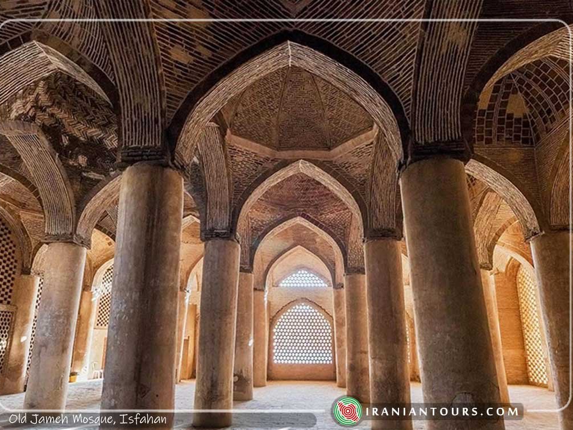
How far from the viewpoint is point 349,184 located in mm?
9467

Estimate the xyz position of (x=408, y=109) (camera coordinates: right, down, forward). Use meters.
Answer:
(1.63, -1.41, 5.70)

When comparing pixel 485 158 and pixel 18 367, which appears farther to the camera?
pixel 18 367

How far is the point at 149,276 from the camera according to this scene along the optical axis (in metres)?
4.91

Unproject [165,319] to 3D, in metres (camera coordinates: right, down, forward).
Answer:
(-1.38, 1.20, 4.87)

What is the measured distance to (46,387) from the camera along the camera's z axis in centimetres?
769

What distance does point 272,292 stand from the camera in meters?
20.3

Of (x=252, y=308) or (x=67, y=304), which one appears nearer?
(x=67, y=304)

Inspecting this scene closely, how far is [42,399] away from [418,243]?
7121 mm

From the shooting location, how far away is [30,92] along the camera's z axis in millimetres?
7404

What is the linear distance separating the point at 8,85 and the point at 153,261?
12.1 ft

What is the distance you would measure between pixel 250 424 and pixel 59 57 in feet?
21.3

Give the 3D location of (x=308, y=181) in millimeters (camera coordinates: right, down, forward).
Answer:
(617, -930, 11698)

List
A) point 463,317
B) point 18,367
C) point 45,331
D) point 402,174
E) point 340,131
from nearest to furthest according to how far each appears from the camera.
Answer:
point 463,317 < point 402,174 < point 45,331 < point 340,131 < point 18,367

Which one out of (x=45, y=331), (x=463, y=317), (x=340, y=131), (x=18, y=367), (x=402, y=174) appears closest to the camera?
(x=463, y=317)

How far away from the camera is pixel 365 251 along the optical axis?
8780 mm

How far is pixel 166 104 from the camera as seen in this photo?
5744 millimetres

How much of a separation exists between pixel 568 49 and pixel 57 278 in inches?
374

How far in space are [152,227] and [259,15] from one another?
3.32 m

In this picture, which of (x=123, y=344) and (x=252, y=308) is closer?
(x=123, y=344)

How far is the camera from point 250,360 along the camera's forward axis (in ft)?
37.4

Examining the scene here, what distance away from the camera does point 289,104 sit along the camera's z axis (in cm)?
952

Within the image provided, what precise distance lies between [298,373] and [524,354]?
911 cm
